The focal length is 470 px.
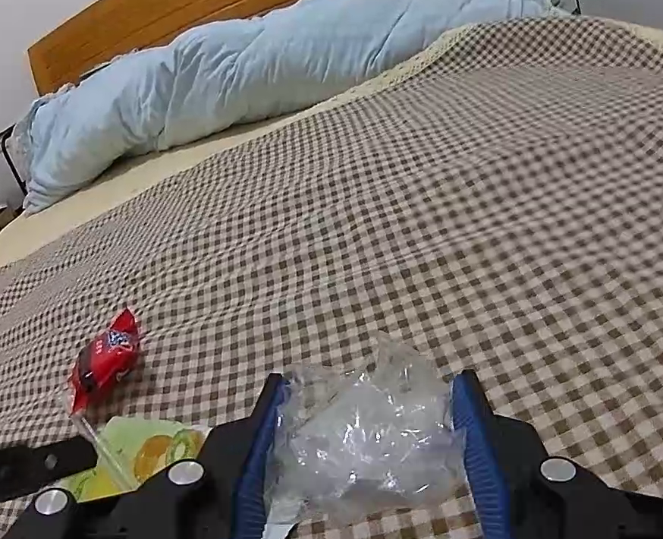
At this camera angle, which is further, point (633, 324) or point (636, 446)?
point (633, 324)

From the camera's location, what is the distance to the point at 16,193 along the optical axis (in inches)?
65.73

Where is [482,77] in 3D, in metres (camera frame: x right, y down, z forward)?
(0.211, -0.272, 0.599)

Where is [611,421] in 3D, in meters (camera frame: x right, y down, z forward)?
(0.117, 0.066, 0.165)

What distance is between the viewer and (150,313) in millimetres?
387

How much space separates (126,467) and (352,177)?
1.101 feet

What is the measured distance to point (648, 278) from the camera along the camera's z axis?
0.712 feet

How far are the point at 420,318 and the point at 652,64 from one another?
0.479 meters

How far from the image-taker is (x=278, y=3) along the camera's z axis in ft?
5.295

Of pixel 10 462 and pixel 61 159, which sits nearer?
pixel 10 462

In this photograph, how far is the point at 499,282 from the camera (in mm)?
266

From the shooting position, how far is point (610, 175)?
11.92 inches

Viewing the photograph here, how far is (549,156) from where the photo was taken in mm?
345

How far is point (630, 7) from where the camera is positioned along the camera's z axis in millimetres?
1060

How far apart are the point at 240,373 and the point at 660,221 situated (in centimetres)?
28.9

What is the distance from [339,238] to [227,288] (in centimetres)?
10.1

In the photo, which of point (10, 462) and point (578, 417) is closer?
point (10, 462)

